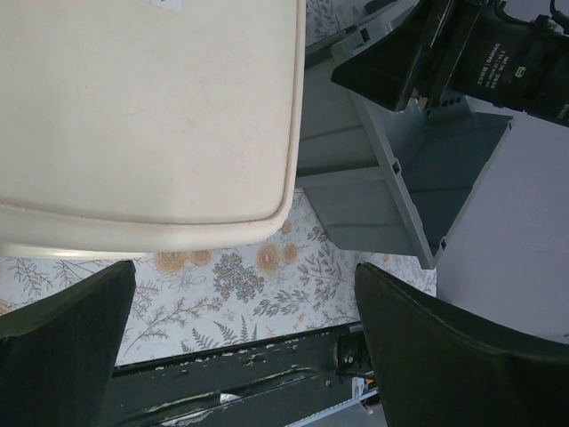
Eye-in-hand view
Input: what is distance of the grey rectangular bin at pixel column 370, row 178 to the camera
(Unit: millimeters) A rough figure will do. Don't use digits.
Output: Four hundred forty-four millimetres.
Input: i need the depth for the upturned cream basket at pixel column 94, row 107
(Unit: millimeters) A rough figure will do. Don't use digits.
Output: One hundred ninety-seven millimetres.
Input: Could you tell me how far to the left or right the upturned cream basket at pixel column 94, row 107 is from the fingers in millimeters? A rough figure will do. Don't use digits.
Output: Seventy-nine millimetres left.
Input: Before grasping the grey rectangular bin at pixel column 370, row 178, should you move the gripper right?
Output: Yes.
